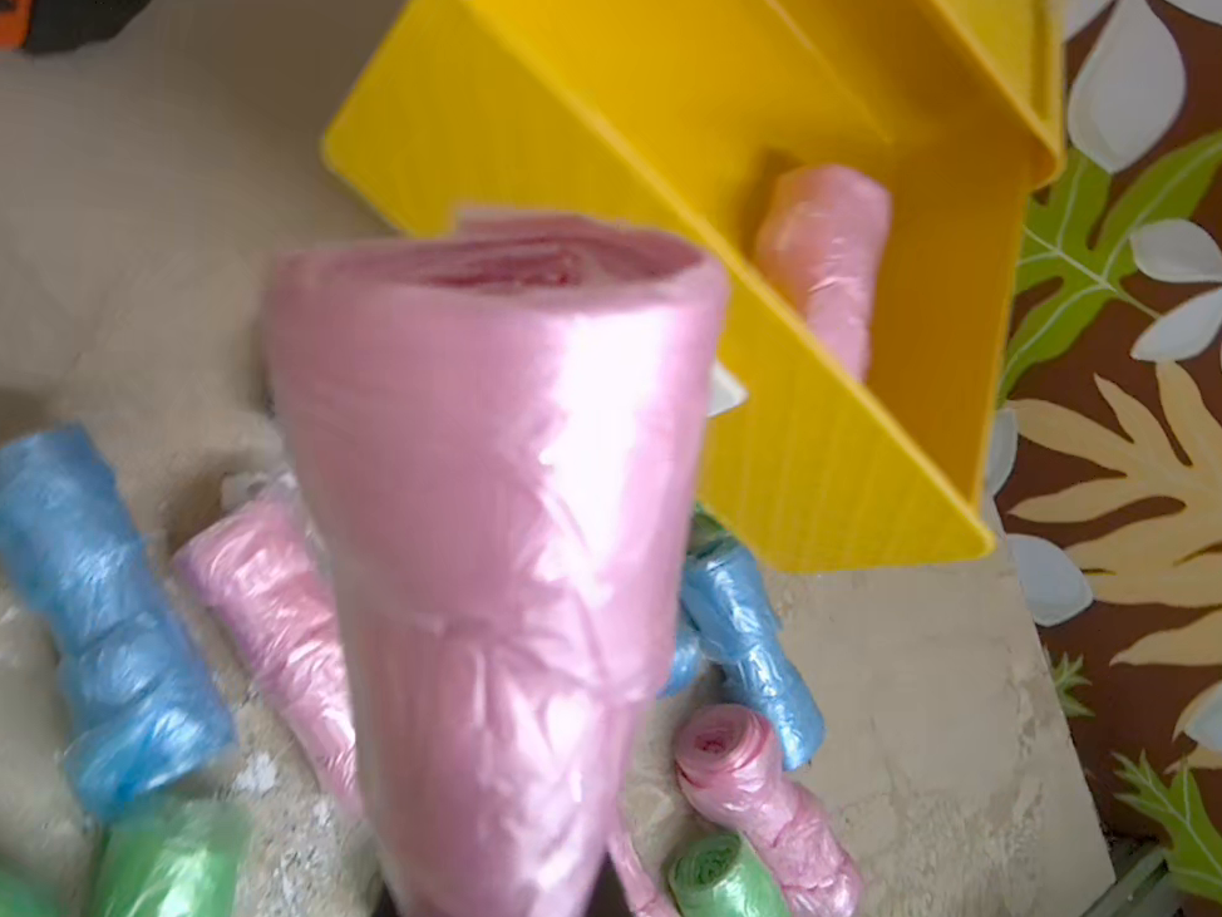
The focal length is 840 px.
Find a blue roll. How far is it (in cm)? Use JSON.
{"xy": [152, 721], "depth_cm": 25.0}
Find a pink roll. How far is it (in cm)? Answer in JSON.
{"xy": [729, 753], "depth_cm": 37.6}
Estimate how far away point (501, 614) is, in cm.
6.1
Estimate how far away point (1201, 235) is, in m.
0.60
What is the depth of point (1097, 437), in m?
0.66
